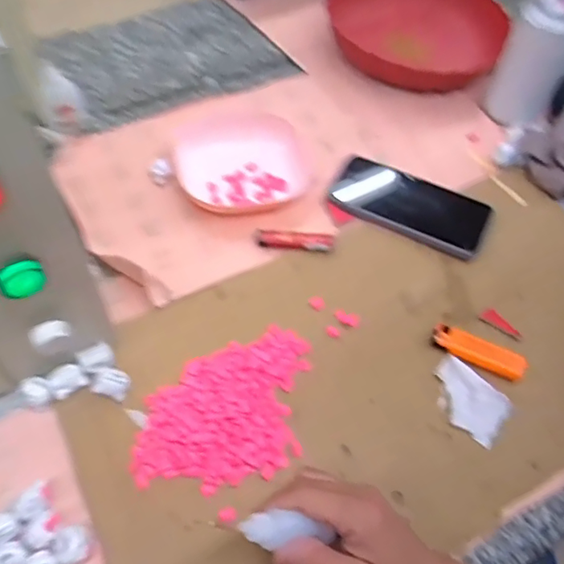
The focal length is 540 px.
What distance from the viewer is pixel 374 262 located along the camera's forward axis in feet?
1.739

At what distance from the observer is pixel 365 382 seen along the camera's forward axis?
1.505 feet

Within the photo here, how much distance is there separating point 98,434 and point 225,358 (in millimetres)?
113

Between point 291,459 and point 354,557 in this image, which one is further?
point 291,459

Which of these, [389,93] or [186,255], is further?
[389,93]

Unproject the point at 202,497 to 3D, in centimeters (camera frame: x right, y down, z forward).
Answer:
(-5.8, 15.7, 39.4)

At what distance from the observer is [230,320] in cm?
48.3

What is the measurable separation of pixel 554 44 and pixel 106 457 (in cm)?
59.5

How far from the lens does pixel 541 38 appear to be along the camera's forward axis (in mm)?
582

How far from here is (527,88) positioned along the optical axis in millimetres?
632

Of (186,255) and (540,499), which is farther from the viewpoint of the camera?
(186,255)

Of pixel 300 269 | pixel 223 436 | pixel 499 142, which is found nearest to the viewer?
pixel 223 436

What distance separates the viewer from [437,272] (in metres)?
0.522

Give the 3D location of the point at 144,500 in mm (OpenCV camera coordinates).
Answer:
(-100, 159, 394)

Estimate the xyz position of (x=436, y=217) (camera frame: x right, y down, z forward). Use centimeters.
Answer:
(15.9, -6.7, 55.7)

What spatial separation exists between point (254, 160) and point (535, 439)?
39.0cm

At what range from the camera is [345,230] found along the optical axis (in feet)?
1.793

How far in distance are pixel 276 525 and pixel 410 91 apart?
0.538 meters

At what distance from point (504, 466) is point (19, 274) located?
1.263 ft

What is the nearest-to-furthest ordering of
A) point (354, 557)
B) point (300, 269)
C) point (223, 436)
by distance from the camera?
point (354, 557), point (223, 436), point (300, 269)

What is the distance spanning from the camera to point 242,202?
574mm

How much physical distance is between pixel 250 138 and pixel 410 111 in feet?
0.664

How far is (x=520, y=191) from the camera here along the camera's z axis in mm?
606
